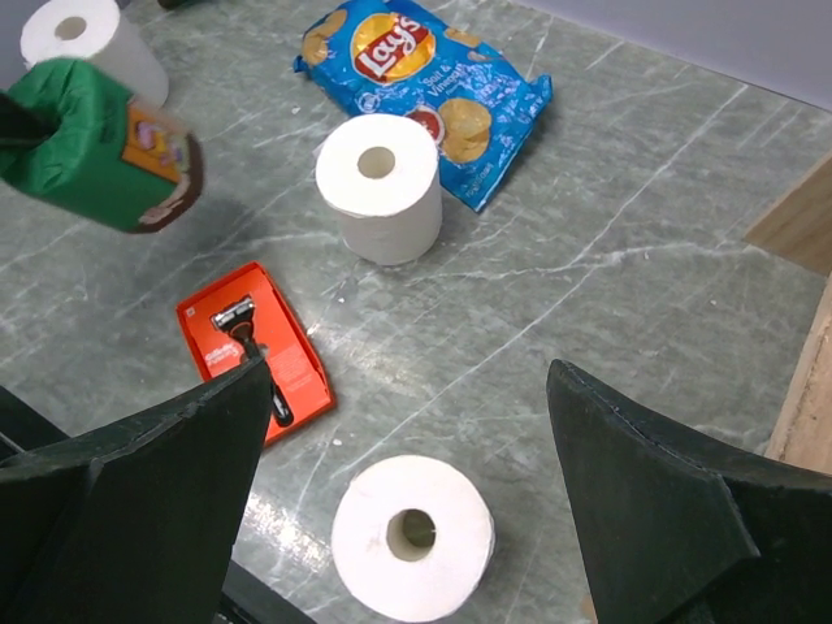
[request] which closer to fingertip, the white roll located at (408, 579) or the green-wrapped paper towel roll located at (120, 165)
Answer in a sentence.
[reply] It would be the white roll.
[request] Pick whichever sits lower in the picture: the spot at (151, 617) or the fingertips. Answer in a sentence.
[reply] The spot at (151, 617) is lower in the picture.
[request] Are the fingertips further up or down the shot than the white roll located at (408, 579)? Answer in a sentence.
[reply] In the shot, the fingertips appear further up.
